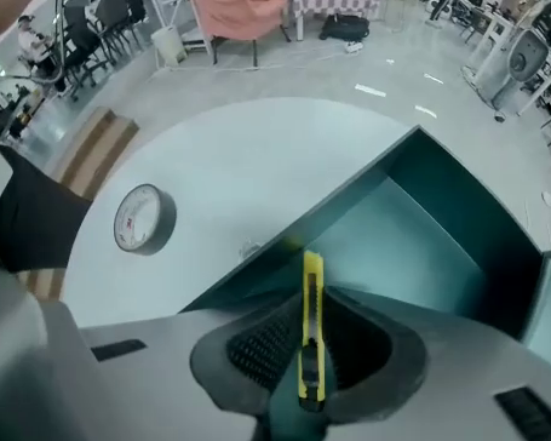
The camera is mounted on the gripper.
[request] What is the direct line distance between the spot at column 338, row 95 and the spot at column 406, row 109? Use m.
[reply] 0.68 m
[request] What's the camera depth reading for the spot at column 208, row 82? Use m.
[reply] 1.75 m
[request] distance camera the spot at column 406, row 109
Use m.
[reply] 1.27 m
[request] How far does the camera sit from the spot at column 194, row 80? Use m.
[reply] 1.82 m
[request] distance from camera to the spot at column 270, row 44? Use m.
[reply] 1.88 m
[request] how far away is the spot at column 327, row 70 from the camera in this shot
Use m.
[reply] 1.55 m
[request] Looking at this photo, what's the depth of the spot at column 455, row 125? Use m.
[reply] 1.13 m
